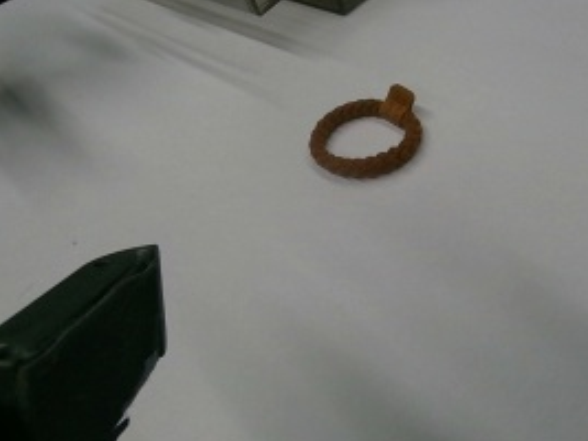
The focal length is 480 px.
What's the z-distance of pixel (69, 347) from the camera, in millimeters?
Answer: Roughly 57 millimeters from the viewpoint.
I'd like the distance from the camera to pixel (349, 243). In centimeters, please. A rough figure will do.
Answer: About 20 centimeters.
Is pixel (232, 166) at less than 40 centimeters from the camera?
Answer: yes
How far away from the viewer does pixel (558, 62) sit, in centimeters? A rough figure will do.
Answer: Roughly 23 centimeters.
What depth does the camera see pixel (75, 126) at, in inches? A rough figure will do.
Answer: I'd estimate 13 inches.
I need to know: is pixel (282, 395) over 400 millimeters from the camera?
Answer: no
